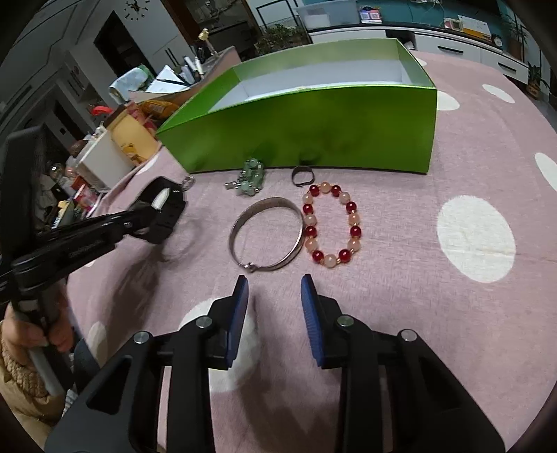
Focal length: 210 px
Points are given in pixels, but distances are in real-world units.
line length the point at 122,308 to the point at 297,335: 193 mm
the point at 146,307 z-depth: 166 mm
straight-line distance the point at 354,247 to the point at 330,295: 34 mm
the point at 330,295 distance to camera: 121 mm
the point at 122,308 depth (from camera): 177 mm
